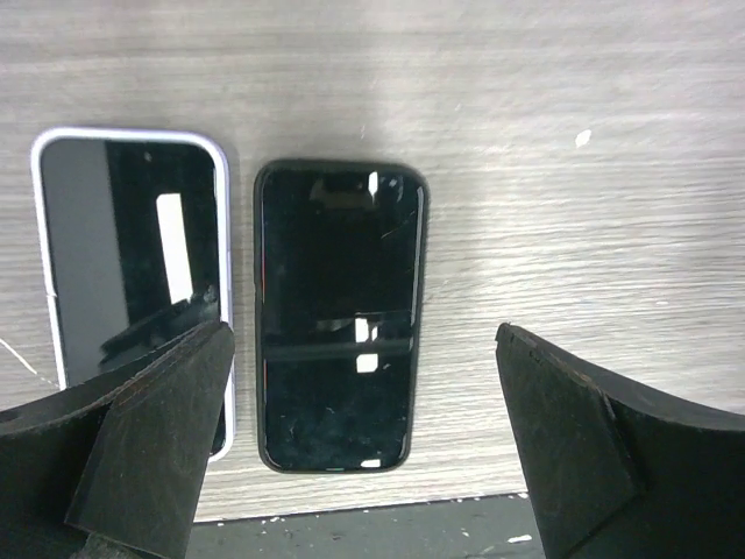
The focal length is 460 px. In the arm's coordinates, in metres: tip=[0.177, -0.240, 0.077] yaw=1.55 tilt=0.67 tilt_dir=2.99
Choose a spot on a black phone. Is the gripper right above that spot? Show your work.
Black phone: pixel (340, 235)
Going straight down, the gripper lands at: (351, 296)
Gap right in the picture ≈ -0.005 m
Gap up in the picture ≈ 0.027 m
Picture right, in the arm's axes = (cos(yaw), sin(yaw)) = (cos(1.55), sin(1.55)) = (0.021, 1.000)
Picture up, in the arm's axes = (-sin(yaw), cos(yaw)) = (-1.000, 0.021)
Move = gap right * picture right + gap up * picture up = -0.005 * (0.021, 1.000) + 0.027 * (-1.000, 0.021) = (-0.027, -0.004) m
Goal = tip + move = (0.177, -0.240) + (-0.027, -0.004) = (0.150, -0.244) m
Length of the move = sqrt((-0.027)^2 + (-0.004)^2) = 0.027 m
Lined up (within 0.02 m)? 0.027 >= 0.02, so no
